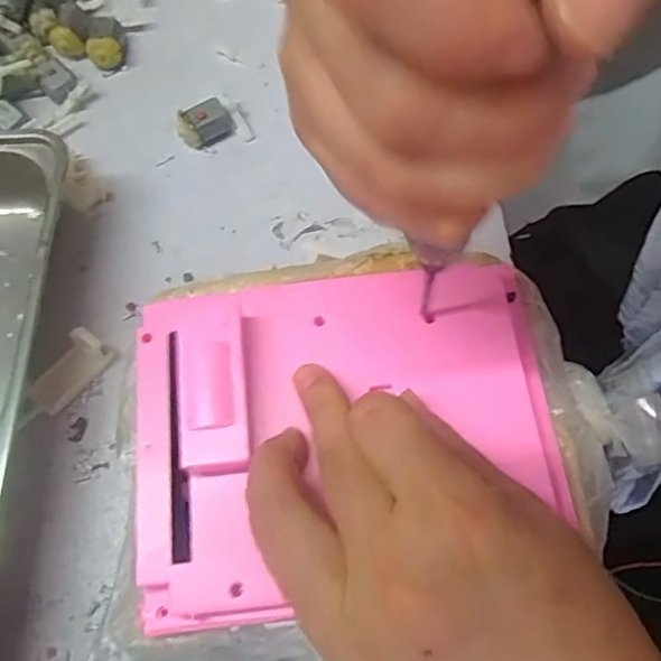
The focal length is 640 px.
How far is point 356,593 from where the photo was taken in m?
0.172

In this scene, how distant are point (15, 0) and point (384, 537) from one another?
36.7cm

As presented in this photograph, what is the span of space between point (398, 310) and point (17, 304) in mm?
193

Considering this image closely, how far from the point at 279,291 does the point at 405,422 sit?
3.90 inches

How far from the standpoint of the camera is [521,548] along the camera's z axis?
0.552ft

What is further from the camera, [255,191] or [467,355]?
[255,191]

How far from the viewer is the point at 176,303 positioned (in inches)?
10.38

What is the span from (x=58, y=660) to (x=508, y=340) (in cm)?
22.6

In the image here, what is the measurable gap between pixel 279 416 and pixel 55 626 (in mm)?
139

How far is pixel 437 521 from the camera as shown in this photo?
0.169 metres

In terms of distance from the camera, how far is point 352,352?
25.3 cm

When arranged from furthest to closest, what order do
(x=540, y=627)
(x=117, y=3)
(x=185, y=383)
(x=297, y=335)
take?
1. (x=117, y=3)
2. (x=297, y=335)
3. (x=185, y=383)
4. (x=540, y=627)

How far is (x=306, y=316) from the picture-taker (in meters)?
0.260

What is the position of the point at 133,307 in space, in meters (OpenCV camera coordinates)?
(-0.100, -0.012, 0.324)

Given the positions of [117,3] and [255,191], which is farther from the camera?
[117,3]

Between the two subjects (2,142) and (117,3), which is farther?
(117,3)

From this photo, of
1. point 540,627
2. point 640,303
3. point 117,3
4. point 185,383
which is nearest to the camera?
point 540,627

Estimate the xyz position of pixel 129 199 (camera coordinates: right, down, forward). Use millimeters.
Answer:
(-110, -71, 349)

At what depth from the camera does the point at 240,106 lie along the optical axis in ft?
1.208

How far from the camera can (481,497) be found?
17.2 cm

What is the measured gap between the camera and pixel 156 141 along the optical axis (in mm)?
363

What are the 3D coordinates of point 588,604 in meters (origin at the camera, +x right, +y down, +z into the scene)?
(0.069, 0.073, 0.171)

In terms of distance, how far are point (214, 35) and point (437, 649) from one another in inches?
14.14
